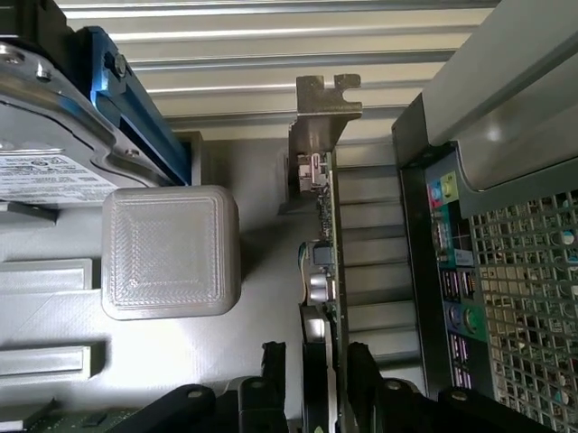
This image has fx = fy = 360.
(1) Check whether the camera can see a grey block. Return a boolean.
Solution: true
